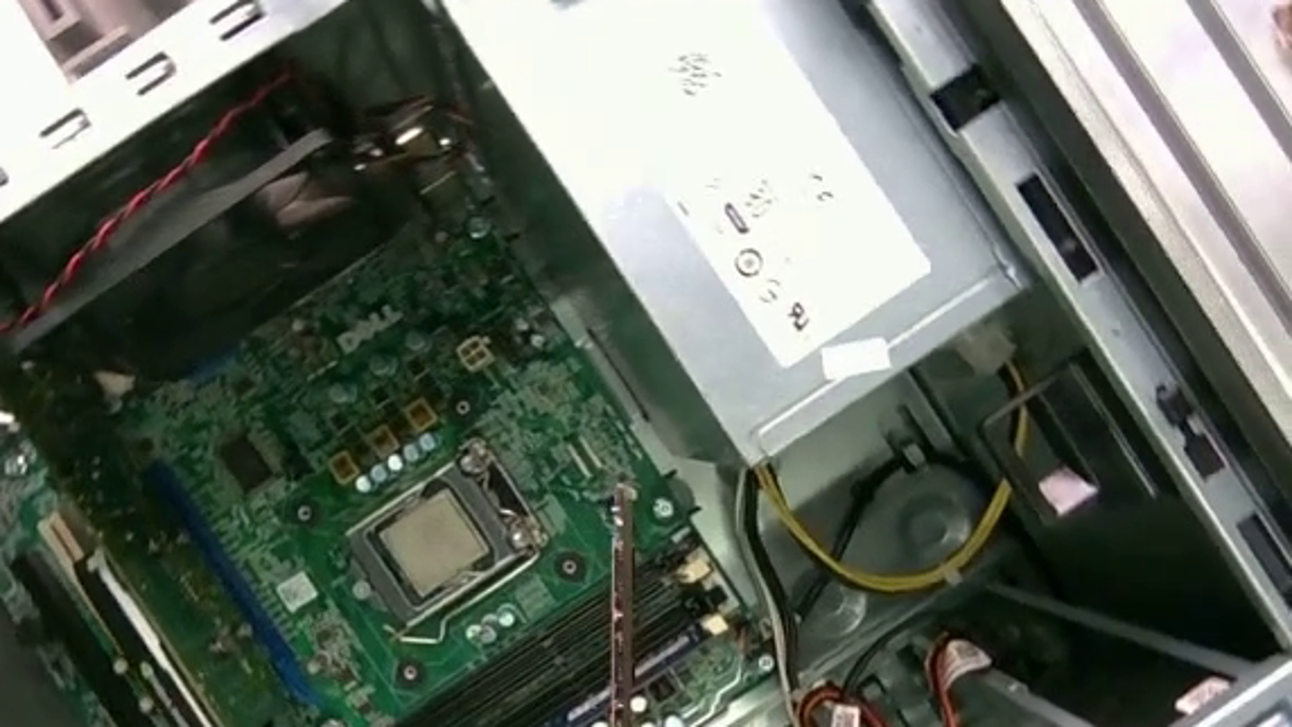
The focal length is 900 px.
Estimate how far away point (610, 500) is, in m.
0.350
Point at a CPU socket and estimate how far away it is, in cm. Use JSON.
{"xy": [450, 538], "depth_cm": 34.5}
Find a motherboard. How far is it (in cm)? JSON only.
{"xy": [306, 572], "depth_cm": 35.2}
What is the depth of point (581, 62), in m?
0.209
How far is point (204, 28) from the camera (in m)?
0.194
